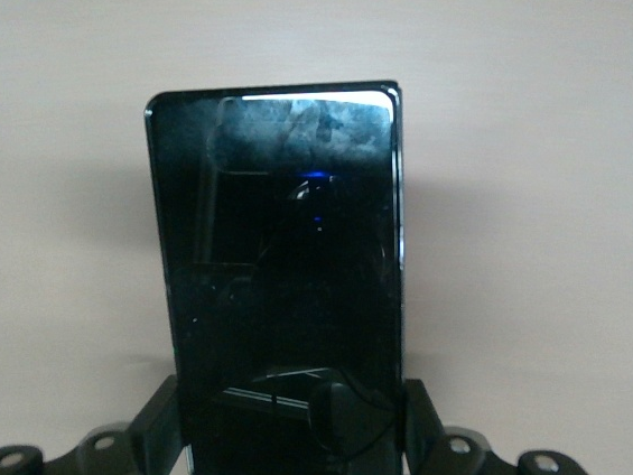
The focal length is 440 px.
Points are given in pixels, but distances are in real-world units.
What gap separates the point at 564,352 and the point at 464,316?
1.75 inches

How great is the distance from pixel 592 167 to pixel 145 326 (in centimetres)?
18.0

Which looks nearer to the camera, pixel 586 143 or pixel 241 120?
pixel 241 120

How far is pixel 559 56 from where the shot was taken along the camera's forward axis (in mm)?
149

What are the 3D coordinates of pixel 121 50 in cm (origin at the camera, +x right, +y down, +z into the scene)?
(-6.8, -6.5, 15.1)

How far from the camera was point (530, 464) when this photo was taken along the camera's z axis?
9.9 centimetres

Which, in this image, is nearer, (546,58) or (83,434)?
(546,58)

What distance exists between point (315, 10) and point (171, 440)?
14.9cm

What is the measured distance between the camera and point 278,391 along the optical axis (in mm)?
124

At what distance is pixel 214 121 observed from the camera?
11.0cm

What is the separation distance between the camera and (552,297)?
0.546 feet

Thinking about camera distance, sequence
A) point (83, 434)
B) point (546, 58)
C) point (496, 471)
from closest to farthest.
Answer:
point (496, 471)
point (546, 58)
point (83, 434)

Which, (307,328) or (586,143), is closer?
(307,328)

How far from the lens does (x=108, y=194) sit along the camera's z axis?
0.527ft

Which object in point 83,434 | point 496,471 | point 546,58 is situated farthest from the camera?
point 83,434

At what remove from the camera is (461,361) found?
0.564 feet

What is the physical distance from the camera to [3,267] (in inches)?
6.55

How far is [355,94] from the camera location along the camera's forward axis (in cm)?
10.6

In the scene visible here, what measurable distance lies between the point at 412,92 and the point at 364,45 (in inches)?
0.92

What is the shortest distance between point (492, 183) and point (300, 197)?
0.083 metres

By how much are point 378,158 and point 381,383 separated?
63mm

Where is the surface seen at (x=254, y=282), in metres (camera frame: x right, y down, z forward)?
(-0.017, 0.012, 0.118)

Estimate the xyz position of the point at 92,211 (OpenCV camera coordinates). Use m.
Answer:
(-0.083, -0.010, 0.162)
